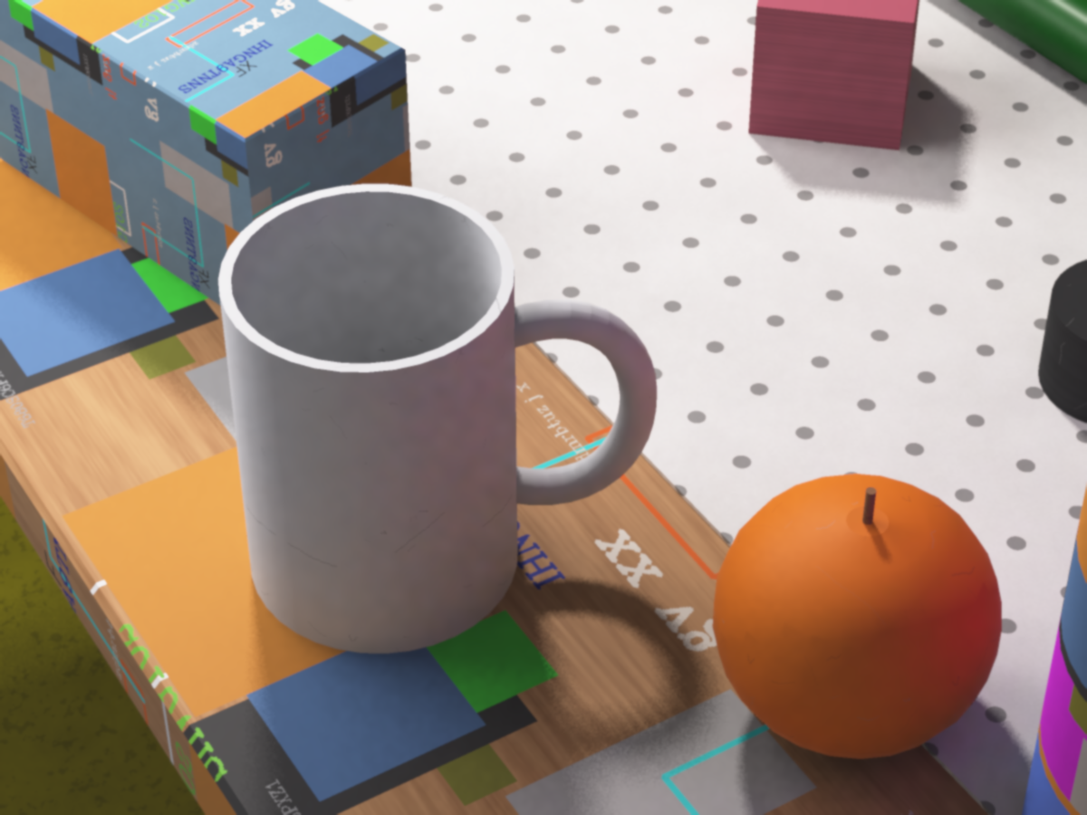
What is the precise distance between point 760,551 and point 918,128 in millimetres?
265

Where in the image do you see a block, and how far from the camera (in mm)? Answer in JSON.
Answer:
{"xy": [832, 70], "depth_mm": 812}

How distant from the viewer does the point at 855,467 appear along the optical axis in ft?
2.356

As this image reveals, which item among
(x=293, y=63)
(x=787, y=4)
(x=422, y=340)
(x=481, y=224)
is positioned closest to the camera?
(x=481, y=224)

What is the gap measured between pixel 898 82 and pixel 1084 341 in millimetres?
133

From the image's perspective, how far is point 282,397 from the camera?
61.6cm

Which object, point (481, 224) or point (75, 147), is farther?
point (75, 147)

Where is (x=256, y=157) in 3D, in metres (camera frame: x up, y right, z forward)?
(0.071, -0.081, 0.720)

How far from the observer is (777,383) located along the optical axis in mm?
744

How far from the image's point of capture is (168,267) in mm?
783

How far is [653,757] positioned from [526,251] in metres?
0.203

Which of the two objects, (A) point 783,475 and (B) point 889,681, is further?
(A) point 783,475

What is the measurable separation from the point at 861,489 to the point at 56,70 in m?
0.295

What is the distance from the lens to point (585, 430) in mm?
732

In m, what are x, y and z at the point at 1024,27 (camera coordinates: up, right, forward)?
(0.127, 0.161, 0.855)

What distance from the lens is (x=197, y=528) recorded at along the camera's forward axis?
27.68 inches

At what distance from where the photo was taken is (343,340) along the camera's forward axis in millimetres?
685

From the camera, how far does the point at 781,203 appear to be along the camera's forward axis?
80.7 cm
